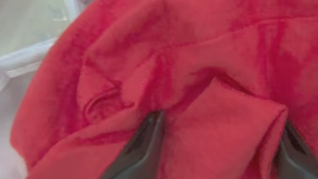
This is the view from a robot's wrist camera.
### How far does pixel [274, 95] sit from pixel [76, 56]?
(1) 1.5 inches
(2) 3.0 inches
(2) 3.0 inches

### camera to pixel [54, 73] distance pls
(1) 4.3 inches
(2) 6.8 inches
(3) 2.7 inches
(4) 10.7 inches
(1) 4.3 inches

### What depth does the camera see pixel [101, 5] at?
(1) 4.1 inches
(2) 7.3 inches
(1) 4.1 inches

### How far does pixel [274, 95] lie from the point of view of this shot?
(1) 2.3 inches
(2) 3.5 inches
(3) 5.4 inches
(2) 3.5 inches

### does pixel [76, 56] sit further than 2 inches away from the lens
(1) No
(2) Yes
(2) Yes

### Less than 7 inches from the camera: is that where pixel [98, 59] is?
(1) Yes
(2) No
(1) Yes

